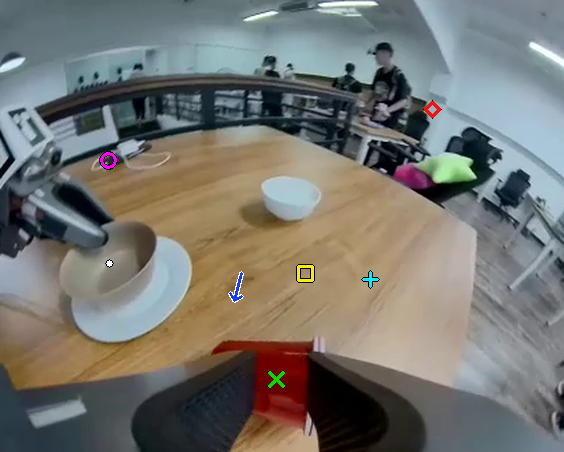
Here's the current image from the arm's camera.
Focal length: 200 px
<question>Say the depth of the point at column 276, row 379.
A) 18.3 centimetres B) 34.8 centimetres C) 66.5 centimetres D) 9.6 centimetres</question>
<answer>D) 9.6 centimetres</answer>
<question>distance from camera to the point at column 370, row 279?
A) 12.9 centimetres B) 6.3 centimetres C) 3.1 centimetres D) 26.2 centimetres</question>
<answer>D) 26.2 centimetres</answer>
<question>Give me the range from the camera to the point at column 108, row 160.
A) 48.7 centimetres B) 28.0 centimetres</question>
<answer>A) 48.7 centimetres</answer>
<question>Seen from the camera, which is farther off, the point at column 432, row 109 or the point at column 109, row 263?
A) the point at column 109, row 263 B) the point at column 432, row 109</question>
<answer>B) the point at column 432, row 109</answer>
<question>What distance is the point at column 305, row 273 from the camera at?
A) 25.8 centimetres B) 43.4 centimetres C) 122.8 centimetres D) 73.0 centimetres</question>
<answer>A) 25.8 centimetres</answer>
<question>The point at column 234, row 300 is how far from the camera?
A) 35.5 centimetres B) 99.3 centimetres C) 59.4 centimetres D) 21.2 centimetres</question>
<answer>D) 21.2 centimetres</answer>
